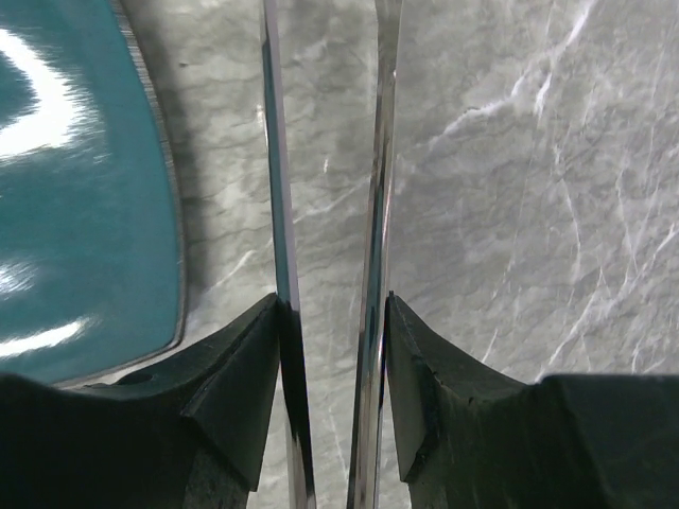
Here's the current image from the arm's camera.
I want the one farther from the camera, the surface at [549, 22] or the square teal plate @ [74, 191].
The surface at [549, 22]
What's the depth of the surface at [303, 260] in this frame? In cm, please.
21.4 cm
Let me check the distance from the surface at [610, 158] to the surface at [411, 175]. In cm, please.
12.2 cm
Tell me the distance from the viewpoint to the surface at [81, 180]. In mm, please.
169 mm
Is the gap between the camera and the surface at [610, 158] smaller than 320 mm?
Yes
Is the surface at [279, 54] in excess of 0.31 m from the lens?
No
